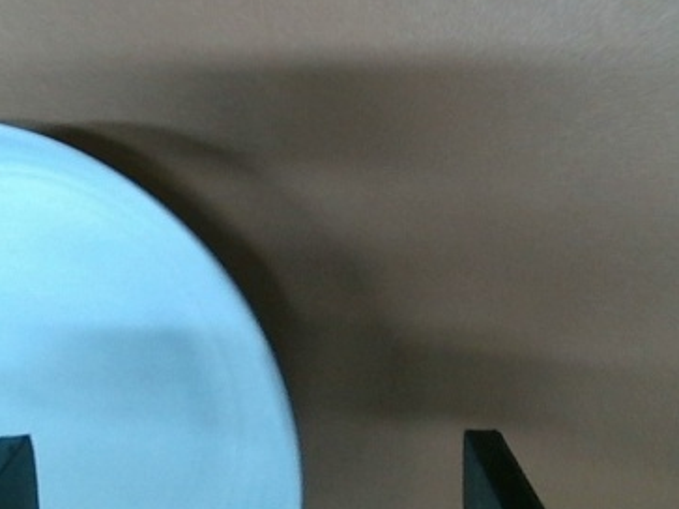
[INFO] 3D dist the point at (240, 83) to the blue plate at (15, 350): 121 mm
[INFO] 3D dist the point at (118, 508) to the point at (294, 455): 81 mm
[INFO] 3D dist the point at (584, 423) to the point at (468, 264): 57 mm
